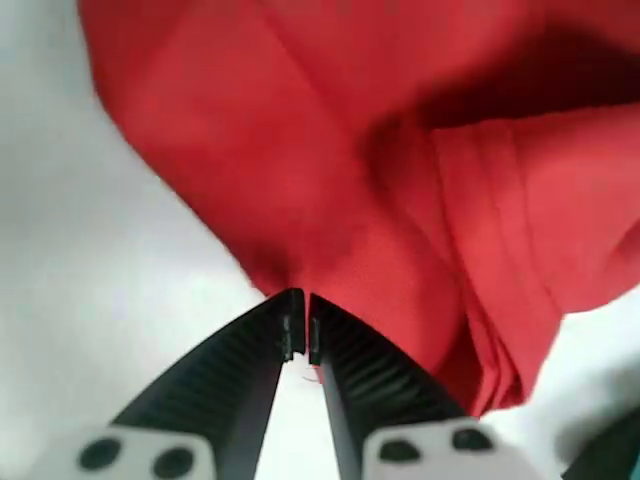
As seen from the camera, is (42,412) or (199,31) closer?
(199,31)

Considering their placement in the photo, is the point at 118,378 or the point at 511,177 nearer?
the point at 511,177

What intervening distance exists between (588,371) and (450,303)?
0.213ft

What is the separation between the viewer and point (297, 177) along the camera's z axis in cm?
14.8

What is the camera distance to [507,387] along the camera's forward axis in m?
0.165

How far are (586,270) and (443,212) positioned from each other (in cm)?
5.2

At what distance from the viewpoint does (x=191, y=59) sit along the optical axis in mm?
127

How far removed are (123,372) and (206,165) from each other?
8.9 cm

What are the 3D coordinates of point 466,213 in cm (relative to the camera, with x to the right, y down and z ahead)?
(4.4, -0.9, 14.4)

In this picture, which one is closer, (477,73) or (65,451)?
(65,451)

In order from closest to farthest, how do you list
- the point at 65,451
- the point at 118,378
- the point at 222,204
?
the point at 65,451
the point at 222,204
the point at 118,378

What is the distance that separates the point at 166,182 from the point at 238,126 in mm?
29

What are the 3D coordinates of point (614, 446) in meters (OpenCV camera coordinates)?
(0.112, 0.081, 0.176)

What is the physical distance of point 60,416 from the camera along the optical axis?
179mm

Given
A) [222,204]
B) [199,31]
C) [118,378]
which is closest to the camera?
[199,31]

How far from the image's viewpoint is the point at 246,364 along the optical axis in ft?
0.326

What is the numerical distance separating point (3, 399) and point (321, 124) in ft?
0.533

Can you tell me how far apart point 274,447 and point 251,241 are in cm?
9.2

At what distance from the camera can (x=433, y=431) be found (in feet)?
0.252

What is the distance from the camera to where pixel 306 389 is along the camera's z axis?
17.6 cm

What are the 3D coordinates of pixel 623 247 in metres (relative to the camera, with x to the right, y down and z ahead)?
(0.099, 0.002, 0.153)

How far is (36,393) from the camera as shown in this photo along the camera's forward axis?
175mm

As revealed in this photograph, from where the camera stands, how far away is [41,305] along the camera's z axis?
0.525 ft
